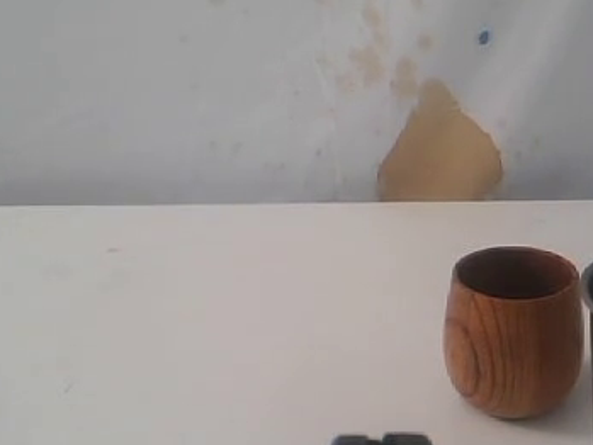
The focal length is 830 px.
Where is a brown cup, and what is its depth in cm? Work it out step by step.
Position in the image: (513, 330)
Edge pixels: (513, 247), (513, 418)
Size in pixels = 418 - 247 = 171 px
Real size ≈ 9.1 cm
Depth = focal length × real size / size in pixels = 830 × 9.1 / 171 = 44.2 cm
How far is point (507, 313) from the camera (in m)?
0.402
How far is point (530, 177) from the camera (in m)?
0.742
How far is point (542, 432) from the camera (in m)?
0.436
